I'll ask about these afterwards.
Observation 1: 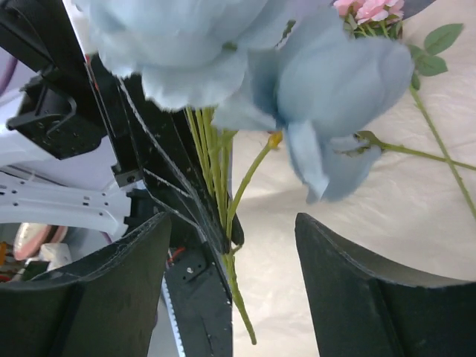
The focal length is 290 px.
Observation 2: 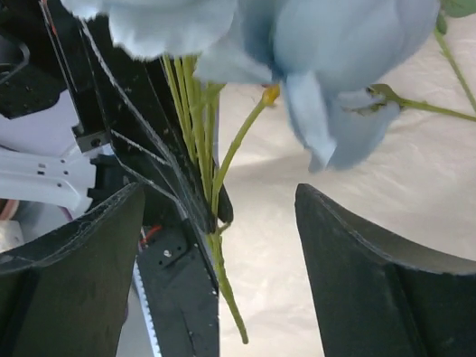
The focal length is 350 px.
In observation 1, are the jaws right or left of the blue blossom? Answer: Left.
